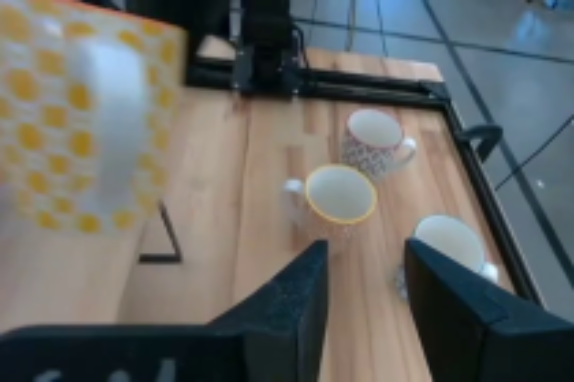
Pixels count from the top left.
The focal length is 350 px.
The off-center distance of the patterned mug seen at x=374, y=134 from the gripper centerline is 42 mm right.
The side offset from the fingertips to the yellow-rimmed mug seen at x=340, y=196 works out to 8 mm left.
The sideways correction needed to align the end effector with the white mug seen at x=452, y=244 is 123 mm right.
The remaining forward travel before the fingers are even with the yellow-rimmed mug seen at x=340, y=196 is 309 mm.
